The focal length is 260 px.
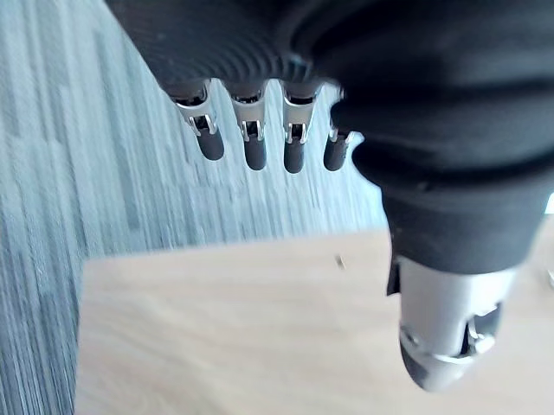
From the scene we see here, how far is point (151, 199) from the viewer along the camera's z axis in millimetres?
781

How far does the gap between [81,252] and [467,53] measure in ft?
2.539

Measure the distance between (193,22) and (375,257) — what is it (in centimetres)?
20.1

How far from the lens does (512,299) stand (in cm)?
16.8

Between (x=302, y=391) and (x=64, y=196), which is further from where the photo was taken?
(x=64, y=196)

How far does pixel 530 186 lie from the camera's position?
42mm

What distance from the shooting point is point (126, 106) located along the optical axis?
2.487ft

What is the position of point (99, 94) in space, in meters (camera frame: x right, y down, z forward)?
(-0.494, -0.321, 0.702)

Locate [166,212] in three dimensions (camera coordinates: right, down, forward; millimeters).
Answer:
(-366, -9, 814)

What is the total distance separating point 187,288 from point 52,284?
0.435m

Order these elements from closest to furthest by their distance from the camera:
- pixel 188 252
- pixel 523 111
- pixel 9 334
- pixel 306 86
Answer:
pixel 523 111 < pixel 306 86 < pixel 188 252 < pixel 9 334

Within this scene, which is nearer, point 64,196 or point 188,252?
point 188,252

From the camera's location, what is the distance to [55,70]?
24.51 inches

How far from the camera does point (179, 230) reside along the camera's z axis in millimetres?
845

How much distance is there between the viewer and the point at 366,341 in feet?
0.709

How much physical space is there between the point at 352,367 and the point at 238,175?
3.213ft

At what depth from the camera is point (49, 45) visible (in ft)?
2.021

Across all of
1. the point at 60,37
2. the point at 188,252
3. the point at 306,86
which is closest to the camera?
the point at 306,86

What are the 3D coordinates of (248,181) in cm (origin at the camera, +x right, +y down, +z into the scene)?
(-16.4, -14.7, 116.4)

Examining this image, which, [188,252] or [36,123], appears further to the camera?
[36,123]

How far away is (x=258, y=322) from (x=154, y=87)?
2.817 feet

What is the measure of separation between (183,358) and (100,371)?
219mm

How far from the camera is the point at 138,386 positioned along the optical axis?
0.378m
